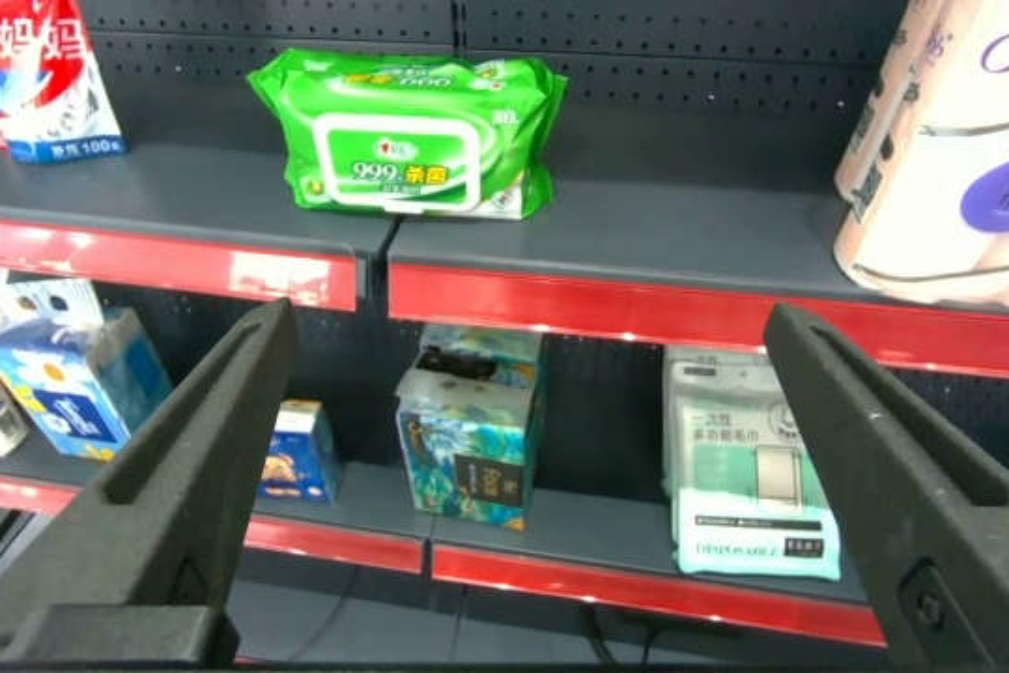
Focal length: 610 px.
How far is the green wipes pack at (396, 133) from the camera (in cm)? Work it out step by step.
Real size: about 18.4 cm
Opposite edges: (284, 129), (546, 139)
Apparent size = sqrt((546 - 284)^2 + (139 - 129)^2) = 262 px
Depth = focal length * real size / apparent size = 610 * 18.4 / 262 = 42.8 cm
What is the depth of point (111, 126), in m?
0.529
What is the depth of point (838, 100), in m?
0.576
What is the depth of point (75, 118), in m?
0.520
